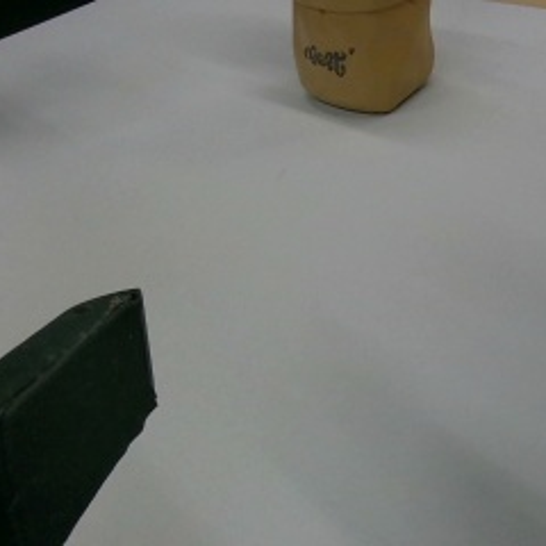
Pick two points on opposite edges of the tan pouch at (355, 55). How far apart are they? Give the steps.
True size ~ 8.0 cm
Edges: (296, 55), (433, 55)
Apparent size = 433 - 296 = 137 px
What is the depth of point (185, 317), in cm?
20.2
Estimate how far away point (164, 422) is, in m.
0.170
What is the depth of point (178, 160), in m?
0.288
